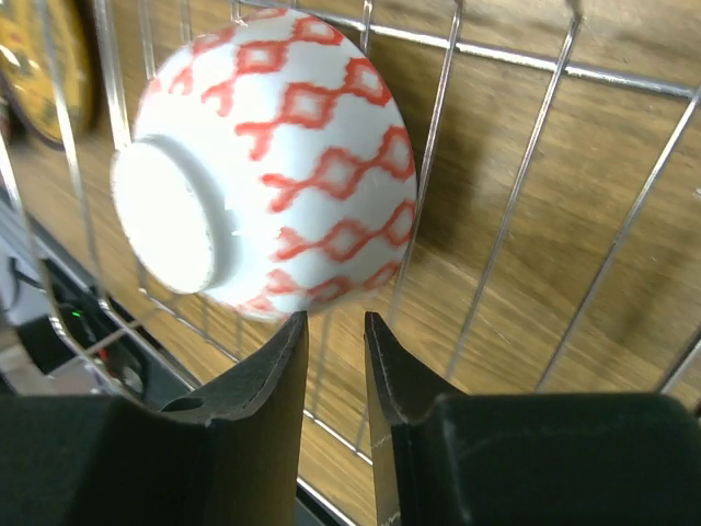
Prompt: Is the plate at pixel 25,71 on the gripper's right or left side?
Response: Left.

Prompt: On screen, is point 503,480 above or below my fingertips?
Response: Below.

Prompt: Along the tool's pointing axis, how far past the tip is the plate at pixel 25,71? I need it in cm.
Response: 24.8 cm.

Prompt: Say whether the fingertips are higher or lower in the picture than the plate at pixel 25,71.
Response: Lower.

